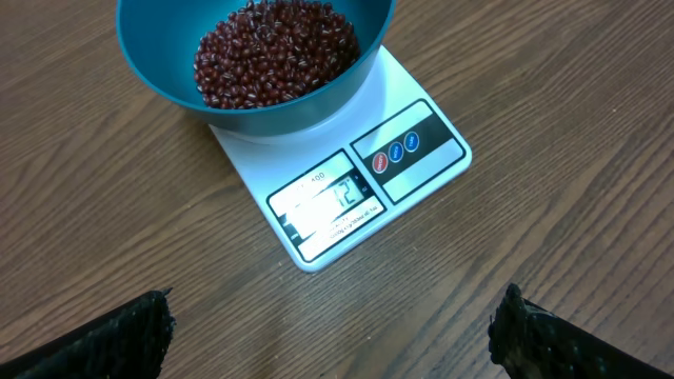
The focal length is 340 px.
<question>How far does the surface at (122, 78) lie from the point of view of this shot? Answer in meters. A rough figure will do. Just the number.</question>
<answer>0.32</answer>
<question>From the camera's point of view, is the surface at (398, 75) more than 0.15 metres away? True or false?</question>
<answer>true</answer>
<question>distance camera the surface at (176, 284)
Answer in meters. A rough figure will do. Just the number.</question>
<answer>0.25</answer>
